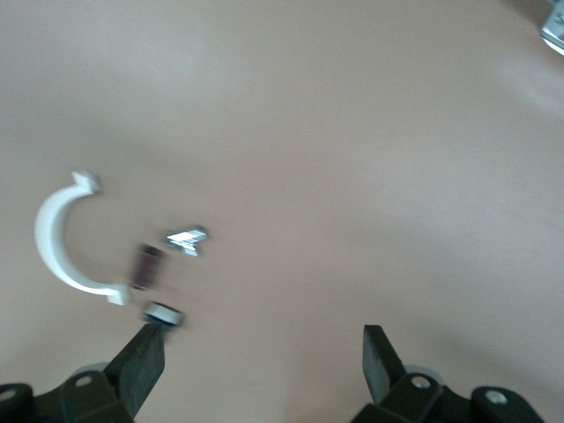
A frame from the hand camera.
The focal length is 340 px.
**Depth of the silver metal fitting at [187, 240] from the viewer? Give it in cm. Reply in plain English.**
From the viewpoint of this photo, the silver metal fitting at [187, 240] is 49.3 cm away.

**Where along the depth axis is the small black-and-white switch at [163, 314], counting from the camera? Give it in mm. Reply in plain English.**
From where the picture was taken, the small black-and-white switch at [163, 314] is about 515 mm away.

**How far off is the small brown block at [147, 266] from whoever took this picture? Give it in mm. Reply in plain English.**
From where the picture was taken, the small brown block at [147, 266] is about 504 mm away.

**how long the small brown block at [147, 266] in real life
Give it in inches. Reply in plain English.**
The actual length of the small brown block at [147, 266] is close to 2.6 in.

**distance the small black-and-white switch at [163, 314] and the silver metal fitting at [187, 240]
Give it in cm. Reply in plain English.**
The small black-and-white switch at [163, 314] and the silver metal fitting at [187, 240] sit about 12.4 cm from each other.

